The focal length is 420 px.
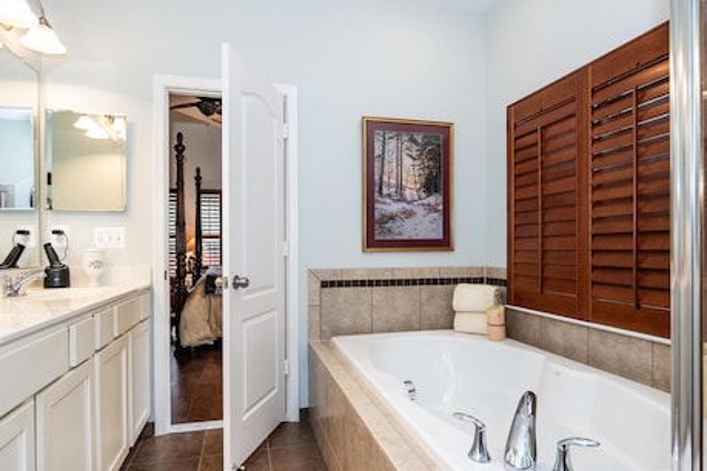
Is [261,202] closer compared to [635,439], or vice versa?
[635,439]

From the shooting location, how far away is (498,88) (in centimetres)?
274

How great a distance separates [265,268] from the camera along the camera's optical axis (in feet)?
7.48

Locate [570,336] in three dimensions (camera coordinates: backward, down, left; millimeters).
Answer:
(-2024, 496, -1059)

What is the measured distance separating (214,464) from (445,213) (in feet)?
6.49

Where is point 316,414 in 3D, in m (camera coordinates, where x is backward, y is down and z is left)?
(-2.26, 1.00, 0.21)

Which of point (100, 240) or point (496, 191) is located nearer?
point (100, 240)

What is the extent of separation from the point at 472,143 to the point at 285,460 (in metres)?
2.24

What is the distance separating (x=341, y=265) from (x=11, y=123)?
180 cm

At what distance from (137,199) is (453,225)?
6.39 ft

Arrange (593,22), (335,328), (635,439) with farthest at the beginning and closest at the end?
1. (335,328)
2. (593,22)
3. (635,439)

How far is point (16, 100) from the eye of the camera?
2002 mm

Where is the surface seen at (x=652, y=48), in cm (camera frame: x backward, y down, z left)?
(-167, -72, -116)

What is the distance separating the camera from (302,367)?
254 centimetres

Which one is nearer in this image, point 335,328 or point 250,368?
point 250,368

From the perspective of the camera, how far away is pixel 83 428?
1.41 meters

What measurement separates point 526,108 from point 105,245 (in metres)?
2.50

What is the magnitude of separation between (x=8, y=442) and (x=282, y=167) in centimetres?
183

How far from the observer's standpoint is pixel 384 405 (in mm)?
1527

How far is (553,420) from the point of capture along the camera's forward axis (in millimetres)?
1837

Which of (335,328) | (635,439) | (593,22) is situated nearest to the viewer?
(635,439)

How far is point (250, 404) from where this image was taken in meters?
2.07

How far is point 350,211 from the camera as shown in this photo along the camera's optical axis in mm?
2651
